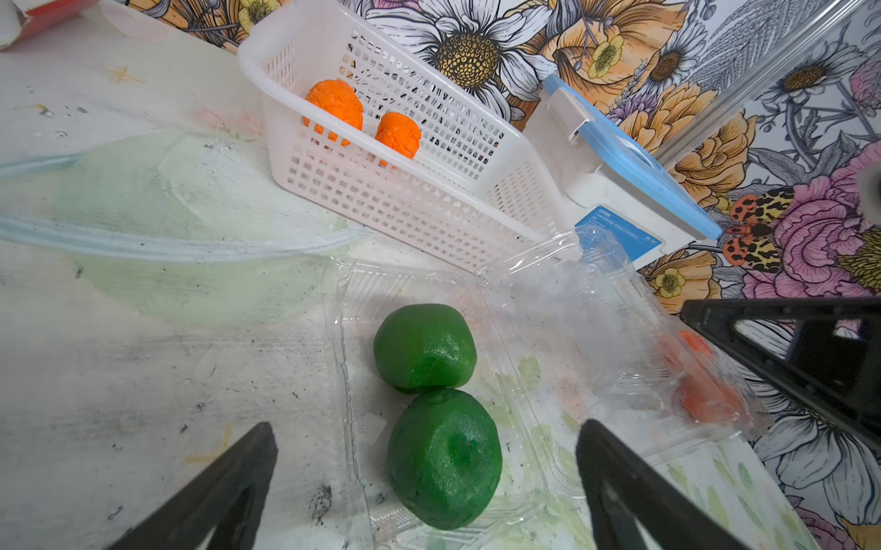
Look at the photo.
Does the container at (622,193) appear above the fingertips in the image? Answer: Yep.
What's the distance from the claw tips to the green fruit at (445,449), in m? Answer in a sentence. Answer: The straight-line distance between the gripper tips and the green fruit at (445,449) is 0.107 meters.
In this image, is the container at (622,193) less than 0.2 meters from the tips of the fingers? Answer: Nope.
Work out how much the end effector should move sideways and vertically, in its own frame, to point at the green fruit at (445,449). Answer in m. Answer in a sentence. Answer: It's 0.009 meters to the right and 0.090 meters down in the gripper's frame.
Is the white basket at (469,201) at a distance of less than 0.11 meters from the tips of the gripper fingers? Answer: Nope.
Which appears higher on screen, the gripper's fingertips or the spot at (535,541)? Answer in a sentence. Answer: In the picture, the gripper's fingertips appear higher than the spot at (535,541).
